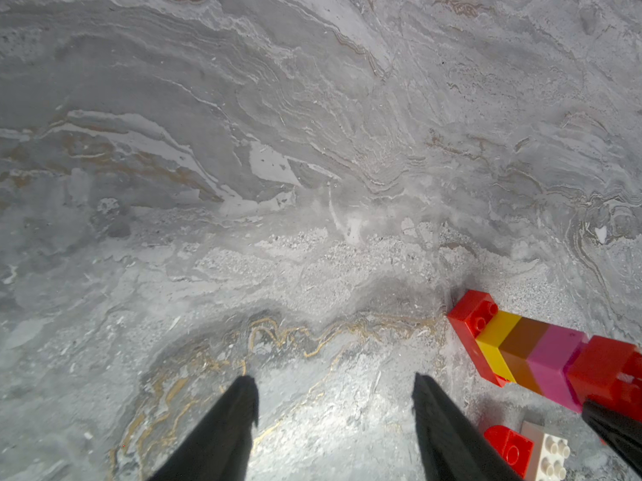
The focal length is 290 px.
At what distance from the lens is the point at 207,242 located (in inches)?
6.63

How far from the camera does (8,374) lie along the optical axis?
0.463 ft

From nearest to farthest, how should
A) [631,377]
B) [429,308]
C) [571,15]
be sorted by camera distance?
[631,377] < [429,308] < [571,15]

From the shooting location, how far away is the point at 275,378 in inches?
7.09

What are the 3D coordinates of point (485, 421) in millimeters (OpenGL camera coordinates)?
(138, -142, -235)

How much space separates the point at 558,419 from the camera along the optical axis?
0.868 feet

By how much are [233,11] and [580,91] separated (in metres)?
0.348

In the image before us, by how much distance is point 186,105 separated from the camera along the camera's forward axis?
165mm

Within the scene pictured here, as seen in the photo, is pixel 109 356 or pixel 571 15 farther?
pixel 571 15

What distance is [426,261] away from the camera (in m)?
0.218

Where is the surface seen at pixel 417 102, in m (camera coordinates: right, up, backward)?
(0.075, 0.101, -0.216)

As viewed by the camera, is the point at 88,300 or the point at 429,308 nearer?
the point at 88,300

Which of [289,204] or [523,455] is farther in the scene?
[523,455]

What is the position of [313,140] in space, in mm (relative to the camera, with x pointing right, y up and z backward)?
(-5, 63, -189)

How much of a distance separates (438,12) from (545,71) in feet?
0.443

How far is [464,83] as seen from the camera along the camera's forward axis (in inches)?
9.14

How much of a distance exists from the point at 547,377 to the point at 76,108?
29.4 cm

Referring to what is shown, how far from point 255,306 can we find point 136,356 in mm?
64

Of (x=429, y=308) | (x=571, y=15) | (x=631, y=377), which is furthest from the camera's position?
(x=571, y=15)

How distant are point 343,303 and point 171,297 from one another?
10.3 cm

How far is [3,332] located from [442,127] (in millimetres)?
288

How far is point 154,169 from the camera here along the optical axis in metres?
0.160

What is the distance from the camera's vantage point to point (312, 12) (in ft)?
0.622
